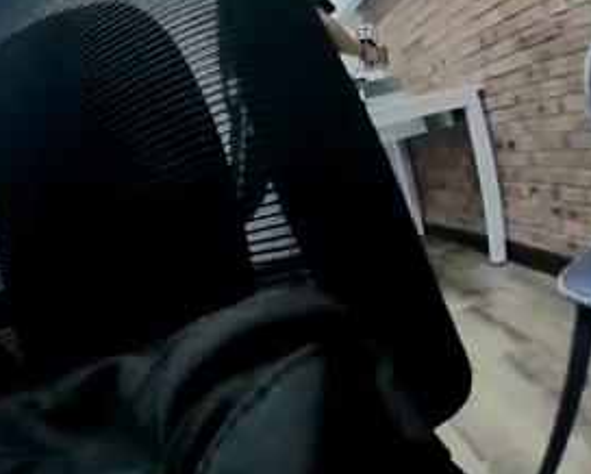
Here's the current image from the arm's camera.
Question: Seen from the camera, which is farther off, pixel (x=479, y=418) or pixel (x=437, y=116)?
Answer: pixel (x=437, y=116)

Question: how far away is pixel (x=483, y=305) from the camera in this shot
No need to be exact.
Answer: roughly 1.2 meters

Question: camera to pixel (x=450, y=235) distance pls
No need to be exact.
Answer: roughly 1.9 meters

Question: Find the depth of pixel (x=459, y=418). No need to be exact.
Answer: roughly 0.7 meters

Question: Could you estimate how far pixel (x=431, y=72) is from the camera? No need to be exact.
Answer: roughly 1.6 meters

